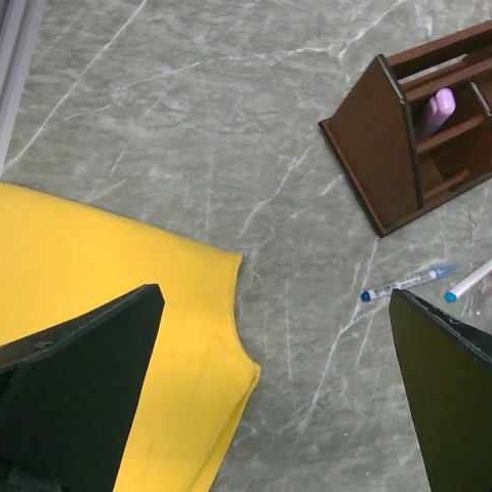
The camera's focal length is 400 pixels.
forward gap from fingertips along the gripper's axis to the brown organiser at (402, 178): 8.1 in
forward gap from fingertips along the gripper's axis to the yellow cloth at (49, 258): 4.9 in
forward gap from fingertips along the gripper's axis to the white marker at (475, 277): 7.5 in
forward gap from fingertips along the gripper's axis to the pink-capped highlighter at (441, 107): 9.5 in
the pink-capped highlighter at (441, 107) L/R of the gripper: Right
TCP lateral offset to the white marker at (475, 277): Right by 8.6 in
